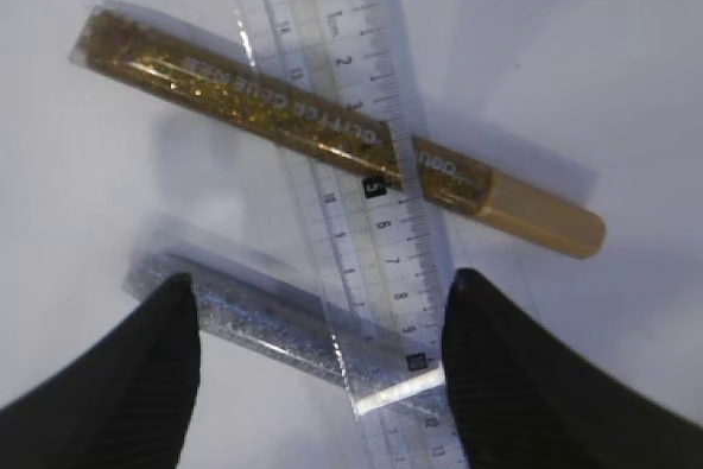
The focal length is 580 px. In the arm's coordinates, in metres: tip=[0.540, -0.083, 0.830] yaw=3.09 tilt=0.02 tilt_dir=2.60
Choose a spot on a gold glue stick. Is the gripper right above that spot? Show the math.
Gold glue stick: at (301, 130)
Where the gripper would land: (315, 206)
Offset right in the picture ≈ -0.003 m
Offset up in the picture ≈ 0.024 m
Picture right, in the arm's axes = (cos(yaw), sin(yaw)) = (cos(3.09), sin(3.09)) = (-0.999, 0.052)
Picture up, in the arm's axes = (-sin(yaw), cos(yaw)) = (-0.052, -0.999)
Move = offset right × picture right + offset up × picture up = -0.003 × (-0.999, 0.052) + 0.024 × (-0.052, -0.999) = (0.002, -0.024) m
New position = tip + move = (0.540, -0.083) + (0.002, -0.024) = (0.542, -0.107) m
Distance to move = √(0.002² + (-0.024)²) = 0.024 m
Lined up (within 0.02 m)? 0.024 ≥ 0.02, so no
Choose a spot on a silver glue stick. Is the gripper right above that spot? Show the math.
Silver glue stick: at (265, 318)
Where the gripper would land: (315, 206)
Offset right in the picture ≈ -0.013 m
Offset up in the picture ≈ -0.029 m
Picture right, in the arm's axes = (cos(yaw), sin(yaw)) = (cos(3.09), sin(3.09)) = (-0.999, 0.052)
Picture up, in the arm's axes = (-sin(yaw), cos(yaw)) = (-0.052, -0.999)
Move = offset right × picture right + offset up × picture up = -0.013 × (-0.999, 0.052) + (-0.029) × (-0.052, -0.999) = (0.014, 0.028) m
New position = tip + move = (0.540, -0.083) + (0.014, 0.028) = (0.554, -0.055) m
Distance to move = √(0.014² + 0.028²) = 0.031 m
Lined up (within 0.02 m)? 0.031 ≥ 0.02, so no
